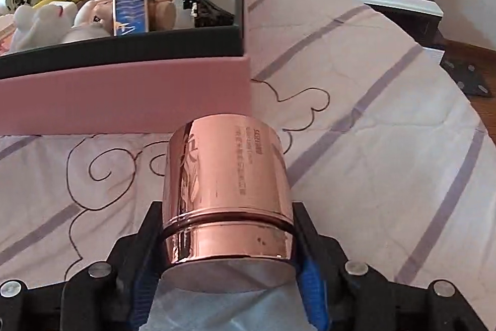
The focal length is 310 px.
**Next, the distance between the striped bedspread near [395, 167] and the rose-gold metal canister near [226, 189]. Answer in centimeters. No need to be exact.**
9 cm or so.

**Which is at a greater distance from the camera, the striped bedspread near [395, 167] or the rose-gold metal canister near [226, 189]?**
It would be the striped bedspread.

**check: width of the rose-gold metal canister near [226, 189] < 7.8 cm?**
Yes

